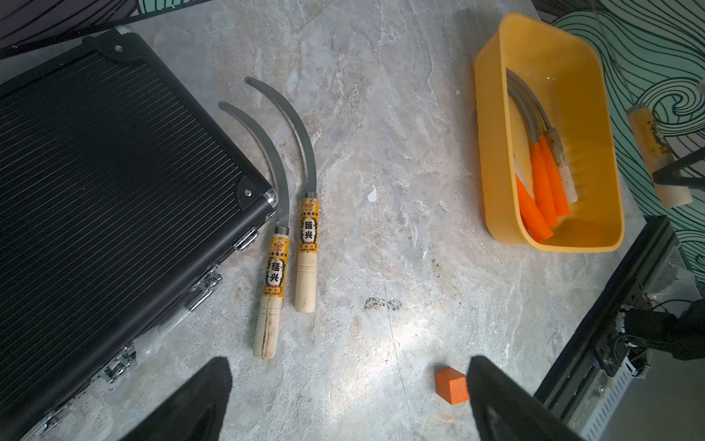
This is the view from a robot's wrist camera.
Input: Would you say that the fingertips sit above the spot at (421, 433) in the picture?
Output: Yes.
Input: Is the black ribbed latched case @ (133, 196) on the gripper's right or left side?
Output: The black ribbed latched case @ (133, 196) is positioned to the gripper's left.
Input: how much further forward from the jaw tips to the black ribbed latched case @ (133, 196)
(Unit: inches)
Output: Along where the gripper points, the separation between its tips and the black ribbed latched case @ (133, 196) is 5.4 inches.
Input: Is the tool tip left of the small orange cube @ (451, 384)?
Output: yes
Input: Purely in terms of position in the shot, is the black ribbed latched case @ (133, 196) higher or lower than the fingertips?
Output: In the shot, the black ribbed latched case @ (133, 196) appears higher than the fingertips.
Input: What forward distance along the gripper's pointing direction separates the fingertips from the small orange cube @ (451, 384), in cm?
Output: Ignoring sideways offset, the small orange cube @ (451, 384) is ahead of the fingertips along the gripper's pointing direction by 14.0 centimetres.
